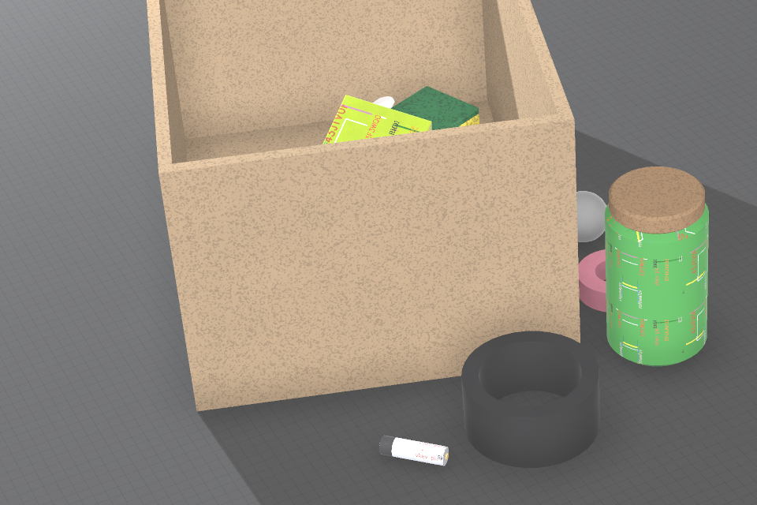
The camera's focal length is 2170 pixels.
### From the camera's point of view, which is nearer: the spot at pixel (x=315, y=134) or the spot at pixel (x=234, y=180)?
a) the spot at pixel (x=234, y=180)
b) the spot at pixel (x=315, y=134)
a

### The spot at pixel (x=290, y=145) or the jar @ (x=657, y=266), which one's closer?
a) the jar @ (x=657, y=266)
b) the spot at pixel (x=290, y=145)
a

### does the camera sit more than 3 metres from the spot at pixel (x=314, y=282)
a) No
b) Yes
a

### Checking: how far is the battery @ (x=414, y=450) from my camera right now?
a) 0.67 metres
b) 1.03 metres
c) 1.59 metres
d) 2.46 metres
c

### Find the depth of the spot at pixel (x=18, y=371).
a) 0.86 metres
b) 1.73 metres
b

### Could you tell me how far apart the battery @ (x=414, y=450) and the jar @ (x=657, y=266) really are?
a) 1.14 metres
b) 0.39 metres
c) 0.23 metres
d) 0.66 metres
c

